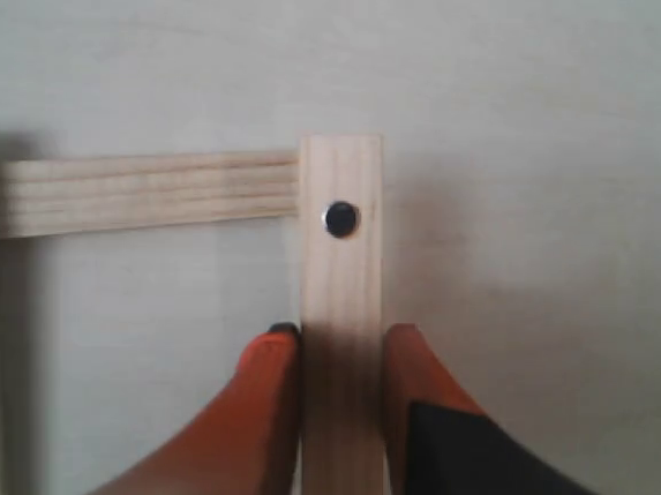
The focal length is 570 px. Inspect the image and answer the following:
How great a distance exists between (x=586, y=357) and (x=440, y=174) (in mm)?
77

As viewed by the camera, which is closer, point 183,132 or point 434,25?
point 183,132

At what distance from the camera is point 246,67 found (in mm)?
157

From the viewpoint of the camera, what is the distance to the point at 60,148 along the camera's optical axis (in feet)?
0.465

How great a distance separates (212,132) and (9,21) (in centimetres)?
5.5

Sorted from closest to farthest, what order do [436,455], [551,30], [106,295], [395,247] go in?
[436,455], [106,295], [395,247], [551,30]

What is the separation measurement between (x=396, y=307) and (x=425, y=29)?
0.086 m

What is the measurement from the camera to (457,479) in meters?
0.064

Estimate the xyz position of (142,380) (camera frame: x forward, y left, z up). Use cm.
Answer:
(14.6, 4.7, -3.3)

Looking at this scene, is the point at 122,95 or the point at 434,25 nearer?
the point at 122,95

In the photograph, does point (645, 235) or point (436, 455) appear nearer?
point (436, 455)

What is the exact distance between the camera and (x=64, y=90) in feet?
0.469

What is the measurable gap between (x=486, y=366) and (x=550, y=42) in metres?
0.109

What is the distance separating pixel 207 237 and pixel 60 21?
0.066 meters

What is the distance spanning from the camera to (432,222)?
172 millimetres

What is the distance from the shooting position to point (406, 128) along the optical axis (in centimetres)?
17.1

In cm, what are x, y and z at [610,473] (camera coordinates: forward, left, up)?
(18.8, -9.0, -7.3)

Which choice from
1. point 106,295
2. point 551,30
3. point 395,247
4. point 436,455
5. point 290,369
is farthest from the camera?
point 551,30

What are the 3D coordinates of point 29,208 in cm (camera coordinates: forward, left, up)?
(13.3, 7.0, 0.9)

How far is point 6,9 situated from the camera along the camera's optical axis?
14.0 centimetres

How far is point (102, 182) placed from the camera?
0.453 ft

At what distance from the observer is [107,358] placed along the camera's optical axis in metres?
0.144

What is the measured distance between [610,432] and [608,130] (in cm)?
10.0
